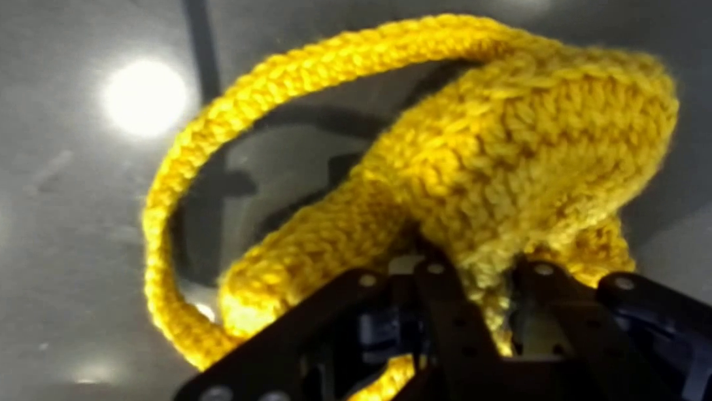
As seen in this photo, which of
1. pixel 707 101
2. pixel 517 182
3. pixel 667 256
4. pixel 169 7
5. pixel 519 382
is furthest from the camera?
pixel 667 256

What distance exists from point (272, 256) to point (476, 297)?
59 millimetres

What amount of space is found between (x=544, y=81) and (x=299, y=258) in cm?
8.1

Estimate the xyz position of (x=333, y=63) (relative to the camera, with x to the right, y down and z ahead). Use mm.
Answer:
(-6, -39, 139)

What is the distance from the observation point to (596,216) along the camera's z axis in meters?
0.134

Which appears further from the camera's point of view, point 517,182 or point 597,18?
point 597,18

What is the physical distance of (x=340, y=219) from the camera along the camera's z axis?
13.8 centimetres

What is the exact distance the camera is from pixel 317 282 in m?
0.132

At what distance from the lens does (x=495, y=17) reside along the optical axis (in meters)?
0.152

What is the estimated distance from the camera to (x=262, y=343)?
0.320ft

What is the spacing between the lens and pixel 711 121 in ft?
0.565

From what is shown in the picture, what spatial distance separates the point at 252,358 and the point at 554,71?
0.101 metres

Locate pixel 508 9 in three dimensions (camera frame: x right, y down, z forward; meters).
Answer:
(0.049, -0.061, 0.152)

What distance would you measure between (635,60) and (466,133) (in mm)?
52

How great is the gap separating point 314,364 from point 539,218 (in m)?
0.072

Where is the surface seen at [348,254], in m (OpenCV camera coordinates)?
(-0.002, 0.015, 0.134)

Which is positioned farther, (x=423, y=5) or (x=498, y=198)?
(x=423, y=5)

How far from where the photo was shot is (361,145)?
0.537 ft

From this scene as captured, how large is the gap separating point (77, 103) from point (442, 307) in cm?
12.6

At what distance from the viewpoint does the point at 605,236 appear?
0.148 meters

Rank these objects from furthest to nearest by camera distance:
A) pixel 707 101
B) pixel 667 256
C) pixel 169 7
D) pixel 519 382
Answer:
pixel 667 256 → pixel 707 101 → pixel 169 7 → pixel 519 382

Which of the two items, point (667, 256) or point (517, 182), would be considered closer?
point (517, 182)

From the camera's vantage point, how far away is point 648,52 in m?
0.160
